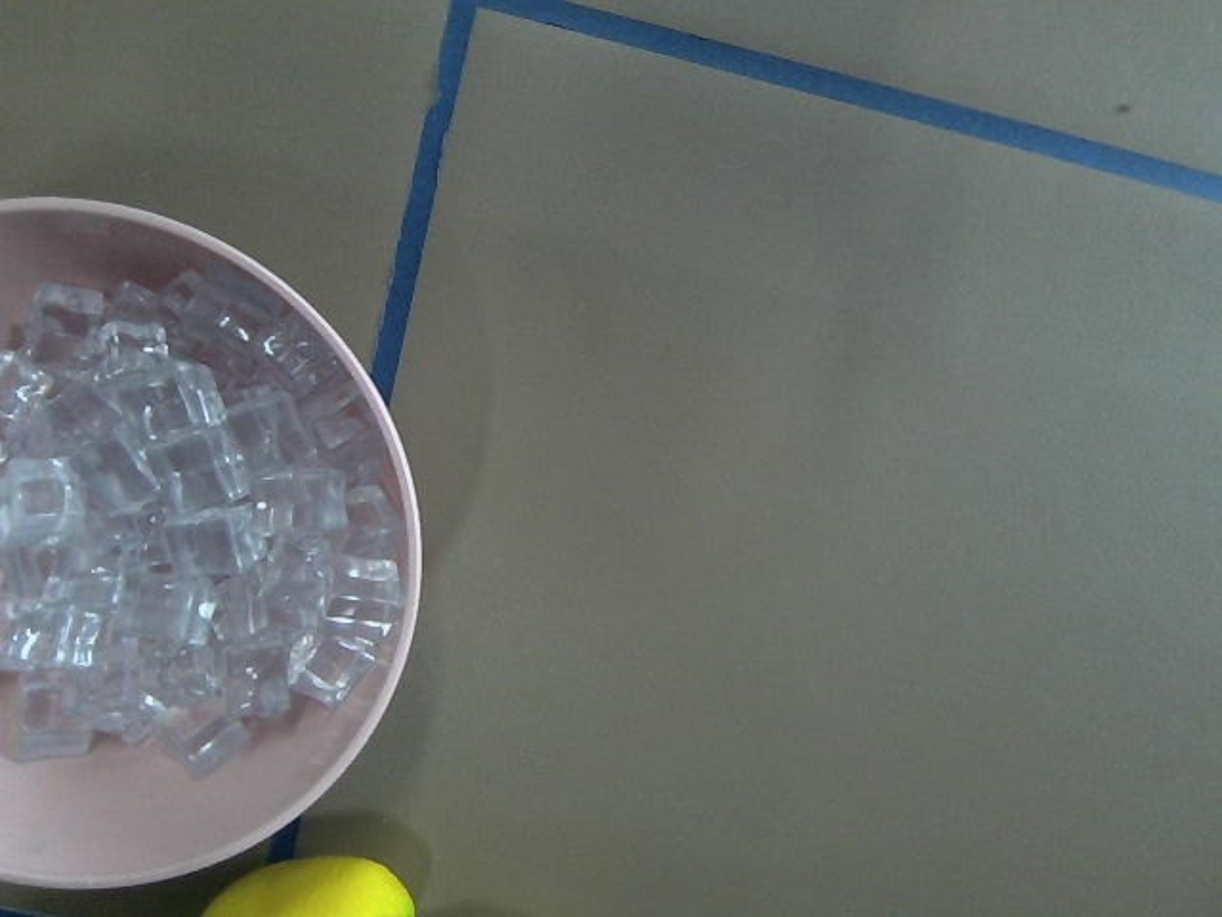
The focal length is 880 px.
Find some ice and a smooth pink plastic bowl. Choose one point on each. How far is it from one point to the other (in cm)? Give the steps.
Ice: pixel (294, 497), depth ~ 29.3 cm
Smooth pink plastic bowl: pixel (117, 816), depth ~ 29.1 cm
Offset across the image ~ 12.1 cm
Depth offset = 29.3 - 29.1 = 0.2 cm
Straight-line distance = sqrt(offset across the image**2 + depth offset**2) = sqrt(12.1**2 + 0.2**2) = 12.1 cm
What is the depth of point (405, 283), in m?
0.345
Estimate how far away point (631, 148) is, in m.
0.343
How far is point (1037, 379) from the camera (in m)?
0.360
